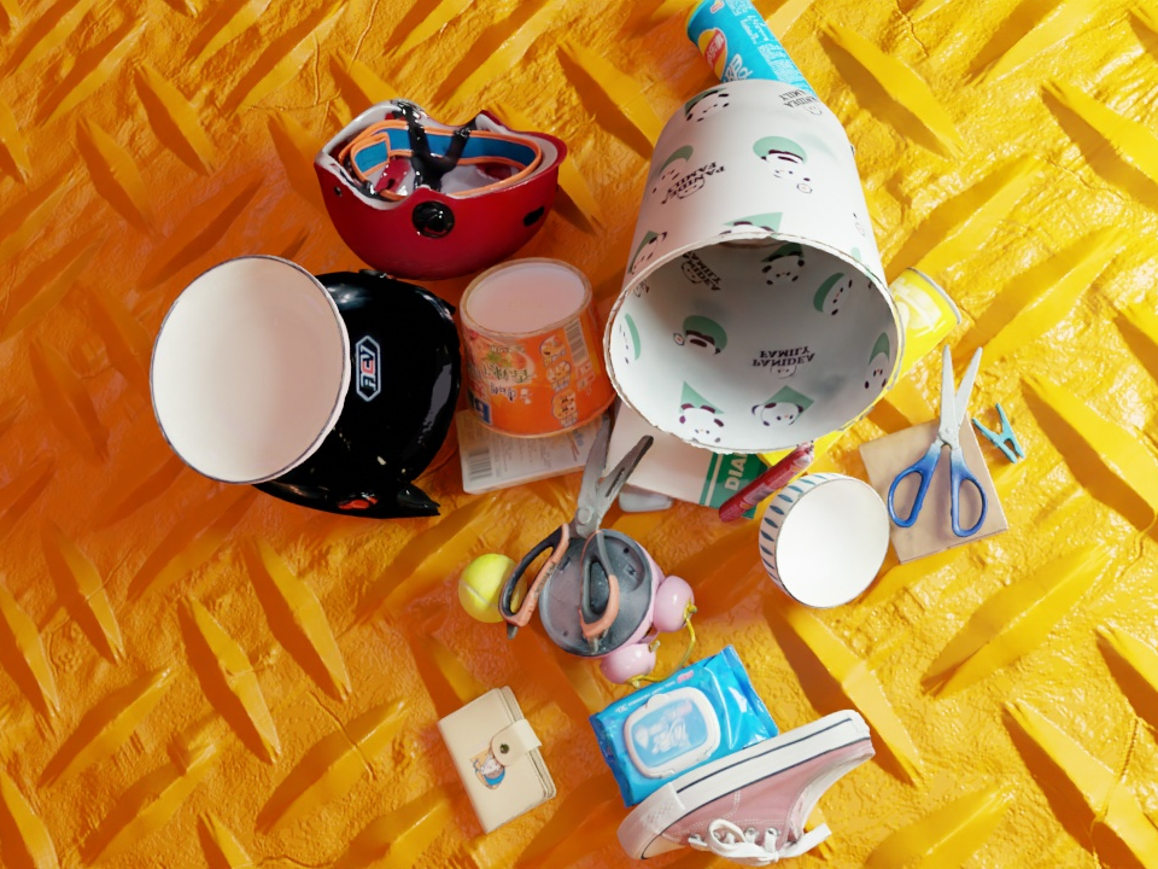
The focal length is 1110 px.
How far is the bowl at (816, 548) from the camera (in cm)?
96.6
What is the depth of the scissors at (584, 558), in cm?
100.5
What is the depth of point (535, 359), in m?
0.976
